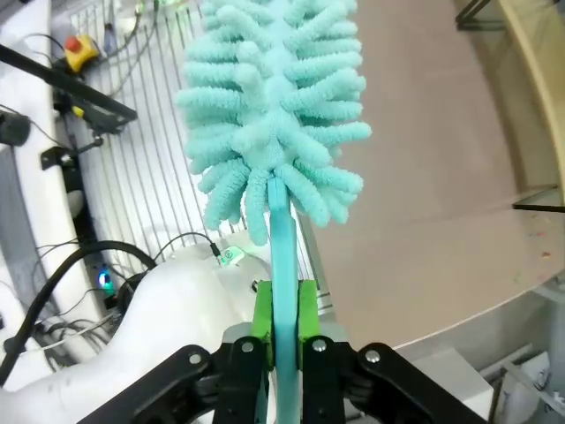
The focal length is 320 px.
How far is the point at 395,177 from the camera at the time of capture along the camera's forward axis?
21.69 inches

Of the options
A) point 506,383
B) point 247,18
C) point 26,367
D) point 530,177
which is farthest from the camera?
point 506,383

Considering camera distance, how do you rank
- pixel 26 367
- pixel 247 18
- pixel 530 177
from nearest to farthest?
1. pixel 247 18
2. pixel 530 177
3. pixel 26 367

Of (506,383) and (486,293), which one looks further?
(506,383)

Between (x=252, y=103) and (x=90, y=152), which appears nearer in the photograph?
(x=252, y=103)

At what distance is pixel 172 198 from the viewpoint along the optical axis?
0.70 meters

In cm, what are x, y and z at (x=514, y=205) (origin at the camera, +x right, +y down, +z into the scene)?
(48.4, -2.9, 54.3)

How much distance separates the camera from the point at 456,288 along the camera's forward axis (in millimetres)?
562

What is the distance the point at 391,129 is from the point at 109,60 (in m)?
0.71

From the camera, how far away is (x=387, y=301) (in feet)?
1.86

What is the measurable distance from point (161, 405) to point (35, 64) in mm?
426

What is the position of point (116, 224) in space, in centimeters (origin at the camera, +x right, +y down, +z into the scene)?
(-40.4, 1.4, 70.7)

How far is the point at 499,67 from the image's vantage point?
524mm

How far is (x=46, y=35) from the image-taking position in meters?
0.57

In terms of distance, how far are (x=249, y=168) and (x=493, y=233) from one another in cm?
62.6

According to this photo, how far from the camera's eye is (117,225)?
707 mm

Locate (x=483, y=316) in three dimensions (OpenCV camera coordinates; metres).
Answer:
(0.976, 0.474, 1.288)

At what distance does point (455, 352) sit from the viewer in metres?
1.31

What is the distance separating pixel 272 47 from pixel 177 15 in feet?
2.54

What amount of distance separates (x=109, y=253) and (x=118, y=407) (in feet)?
2.43

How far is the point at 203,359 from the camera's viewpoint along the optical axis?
9.5 centimetres

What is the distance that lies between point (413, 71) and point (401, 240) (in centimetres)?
32.8

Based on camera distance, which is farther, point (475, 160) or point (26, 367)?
point (26, 367)
